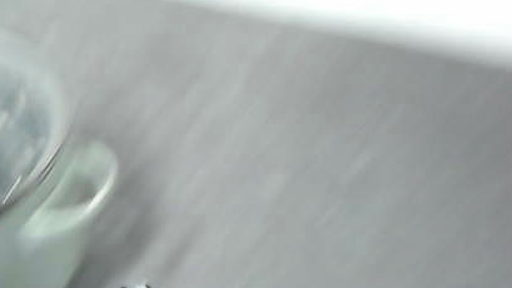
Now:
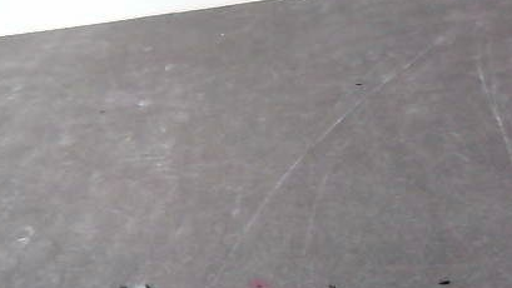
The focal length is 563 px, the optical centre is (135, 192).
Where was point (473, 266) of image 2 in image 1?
out of view
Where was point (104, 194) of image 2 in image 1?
[307, 270]
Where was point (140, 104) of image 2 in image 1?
[357, 161]
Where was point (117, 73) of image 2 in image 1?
[339, 104]
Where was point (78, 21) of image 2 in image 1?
[309, 6]
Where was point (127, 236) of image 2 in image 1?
out of view
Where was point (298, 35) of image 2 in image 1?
out of view
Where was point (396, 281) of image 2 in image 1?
out of view
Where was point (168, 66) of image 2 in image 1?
[394, 116]
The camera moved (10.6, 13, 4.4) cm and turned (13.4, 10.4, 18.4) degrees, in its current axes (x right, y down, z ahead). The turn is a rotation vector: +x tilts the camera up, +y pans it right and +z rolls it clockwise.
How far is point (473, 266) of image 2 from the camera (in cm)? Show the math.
Same point in image 1: out of view, so can't triangulate
Depth by eye ≈ 28.2 cm
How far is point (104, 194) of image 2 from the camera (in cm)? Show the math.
Same point in image 1: (307, 270)
Lens distortion: small
With the camera's turn undone = (307, 270) rotated by (-13.4, -10.4, -18.4) degrees = (244, 359)
Parallax in y = 359 - 194 = 165 px
Pixels from centre = 359 - 192 = 167 px
Depth = (focal length · move down - pixels from centre · move ahead) / parallax = (563 · 13 - 167 · 4.4) / 165 = (7319 - 734.8) / 165 = 6584.2 / 165 = 39.9 cm
